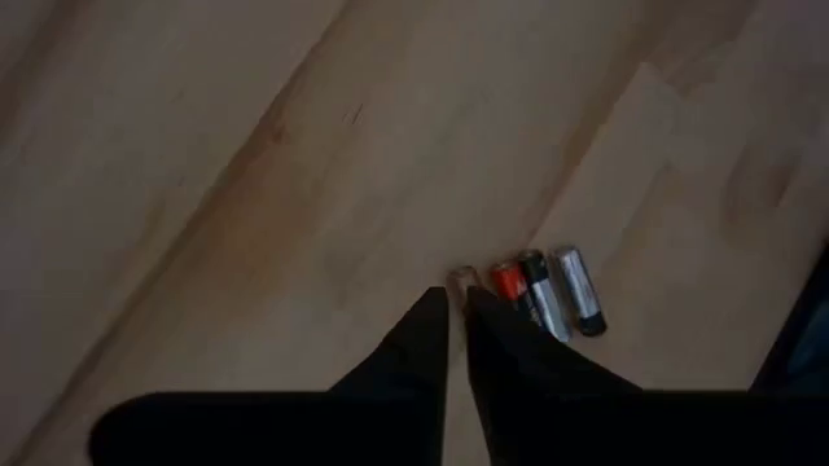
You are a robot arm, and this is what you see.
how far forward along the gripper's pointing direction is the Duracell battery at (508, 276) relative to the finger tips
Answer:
9 centimeters
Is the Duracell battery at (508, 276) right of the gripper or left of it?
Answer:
Right
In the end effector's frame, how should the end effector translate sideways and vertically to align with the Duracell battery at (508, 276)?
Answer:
3 centimeters right and 3 centimeters down
